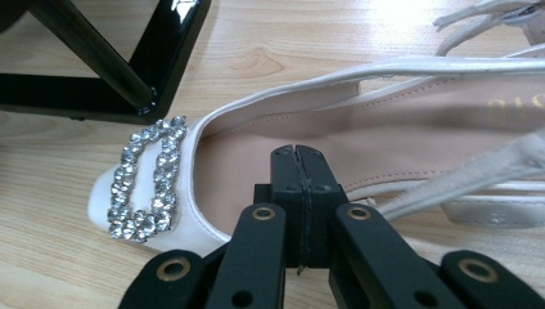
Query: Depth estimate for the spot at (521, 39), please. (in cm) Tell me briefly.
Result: Along the camera's viewing axis, the spot at (521, 39) is 16.3 centimeters out.
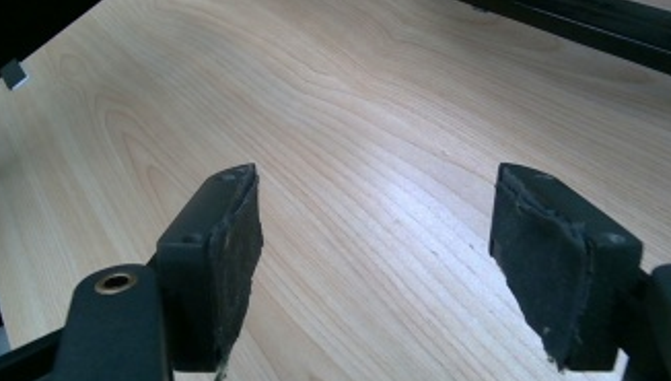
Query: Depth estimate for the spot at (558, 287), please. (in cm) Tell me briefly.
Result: Along the camera's viewing axis, the spot at (558, 287) is 7.7 centimeters out.
